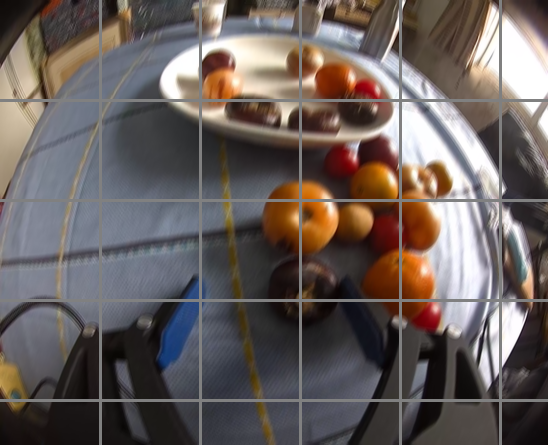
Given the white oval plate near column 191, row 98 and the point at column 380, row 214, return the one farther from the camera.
The white oval plate near column 191, row 98
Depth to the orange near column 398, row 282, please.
9.7 cm
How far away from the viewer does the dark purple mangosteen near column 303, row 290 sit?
10.8 cm
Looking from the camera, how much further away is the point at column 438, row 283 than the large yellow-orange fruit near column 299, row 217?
2.6 cm
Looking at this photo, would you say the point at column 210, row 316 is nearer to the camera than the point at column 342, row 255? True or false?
True
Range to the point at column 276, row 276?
11.3 cm
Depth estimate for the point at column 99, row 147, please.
15.6 cm
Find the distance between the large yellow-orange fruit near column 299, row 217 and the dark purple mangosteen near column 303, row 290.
4.0 cm
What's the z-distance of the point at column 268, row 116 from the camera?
14.3 cm
